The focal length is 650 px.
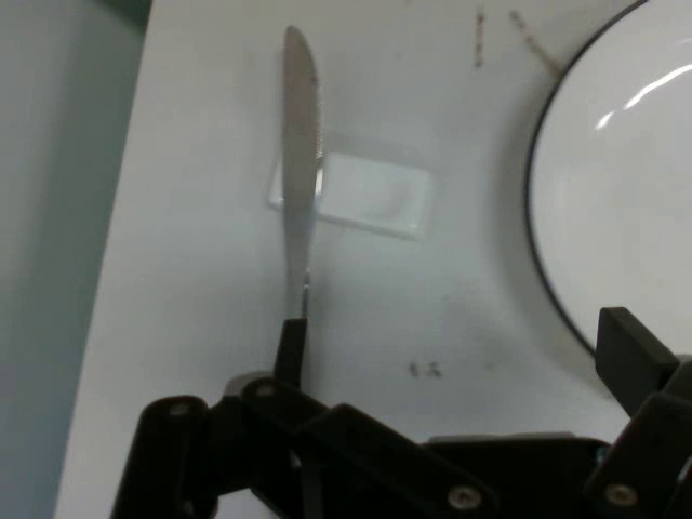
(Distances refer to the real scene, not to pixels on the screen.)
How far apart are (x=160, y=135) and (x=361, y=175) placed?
124mm

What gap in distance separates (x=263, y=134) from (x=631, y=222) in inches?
7.14

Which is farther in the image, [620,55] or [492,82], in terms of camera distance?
[492,82]

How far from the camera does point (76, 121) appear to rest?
1.594 ft

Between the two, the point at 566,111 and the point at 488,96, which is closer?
the point at 566,111

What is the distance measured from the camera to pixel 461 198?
303 millimetres

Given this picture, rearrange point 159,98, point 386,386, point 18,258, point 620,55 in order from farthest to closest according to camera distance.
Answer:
1. point 18,258
2. point 159,98
3. point 386,386
4. point 620,55

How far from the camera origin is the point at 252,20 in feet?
1.157

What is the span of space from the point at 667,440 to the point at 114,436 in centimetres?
29.8

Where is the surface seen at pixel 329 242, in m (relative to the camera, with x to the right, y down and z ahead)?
(-0.009, -0.008, 0.319)

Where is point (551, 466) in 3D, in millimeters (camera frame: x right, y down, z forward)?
(34, 34, 108)

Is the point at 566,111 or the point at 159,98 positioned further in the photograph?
the point at 159,98

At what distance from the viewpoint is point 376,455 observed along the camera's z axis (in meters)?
0.105

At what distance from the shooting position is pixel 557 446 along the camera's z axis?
0.372 ft

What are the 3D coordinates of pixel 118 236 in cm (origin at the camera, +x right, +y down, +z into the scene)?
(-12.5, -1.2, 35.9)

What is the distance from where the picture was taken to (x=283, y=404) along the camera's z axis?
129 millimetres

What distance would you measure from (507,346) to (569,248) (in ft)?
0.170

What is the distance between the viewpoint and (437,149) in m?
0.309

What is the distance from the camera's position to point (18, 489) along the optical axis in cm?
44.5

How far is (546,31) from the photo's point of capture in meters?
0.305

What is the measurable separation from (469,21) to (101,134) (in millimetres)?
301

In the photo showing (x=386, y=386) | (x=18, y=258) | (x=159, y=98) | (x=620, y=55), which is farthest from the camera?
(x=18, y=258)

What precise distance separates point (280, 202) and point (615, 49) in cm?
16.5
